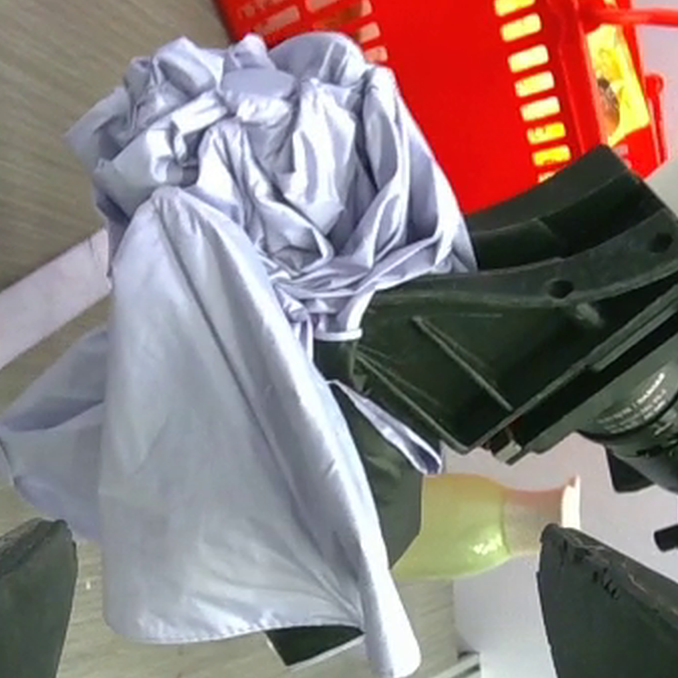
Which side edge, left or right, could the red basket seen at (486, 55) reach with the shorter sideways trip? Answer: right
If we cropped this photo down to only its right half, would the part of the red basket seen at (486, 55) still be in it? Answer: yes
